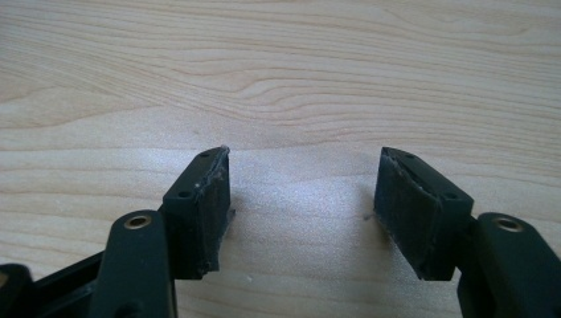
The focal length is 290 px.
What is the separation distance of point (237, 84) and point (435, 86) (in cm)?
9.5

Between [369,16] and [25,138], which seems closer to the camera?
[25,138]

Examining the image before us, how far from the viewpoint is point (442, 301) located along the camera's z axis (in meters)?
0.092

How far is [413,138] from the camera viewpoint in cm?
12.3

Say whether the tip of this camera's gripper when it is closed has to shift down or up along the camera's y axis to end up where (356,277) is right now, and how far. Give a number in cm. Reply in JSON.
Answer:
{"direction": "down", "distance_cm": 3.3}

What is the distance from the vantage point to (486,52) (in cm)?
14.9

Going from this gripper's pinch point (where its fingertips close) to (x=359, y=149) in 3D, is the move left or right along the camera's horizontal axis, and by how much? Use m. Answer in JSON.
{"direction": "right", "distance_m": 0.024}

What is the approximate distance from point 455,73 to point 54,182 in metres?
0.185

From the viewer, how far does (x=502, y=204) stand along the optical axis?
0.355ft

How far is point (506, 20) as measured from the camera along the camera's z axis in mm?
162

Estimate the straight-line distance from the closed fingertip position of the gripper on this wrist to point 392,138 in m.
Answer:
0.043

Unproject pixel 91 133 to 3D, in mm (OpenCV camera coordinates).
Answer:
(-81, -11, 123)

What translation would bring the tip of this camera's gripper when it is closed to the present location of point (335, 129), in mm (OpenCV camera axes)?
(15, -19, 12)

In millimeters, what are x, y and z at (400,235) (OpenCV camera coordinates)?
(34, 22, 81)

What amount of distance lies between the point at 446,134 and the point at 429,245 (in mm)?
72

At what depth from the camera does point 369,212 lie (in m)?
0.106

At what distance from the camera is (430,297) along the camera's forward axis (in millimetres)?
92

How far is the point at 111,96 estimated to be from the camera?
0.134 metres

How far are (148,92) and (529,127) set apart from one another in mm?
173

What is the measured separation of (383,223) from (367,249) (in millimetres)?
11

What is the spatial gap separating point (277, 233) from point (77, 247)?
7.0cm

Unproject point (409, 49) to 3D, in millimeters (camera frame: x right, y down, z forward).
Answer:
(68, -57, 149)

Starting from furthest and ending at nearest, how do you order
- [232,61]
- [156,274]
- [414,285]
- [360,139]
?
[232,61] > [360,139] > [414,285] > [156,274]

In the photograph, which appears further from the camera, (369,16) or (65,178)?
(369,16)

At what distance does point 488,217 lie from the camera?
0.066 m

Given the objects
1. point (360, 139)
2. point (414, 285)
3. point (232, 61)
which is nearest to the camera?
point (414, 285)
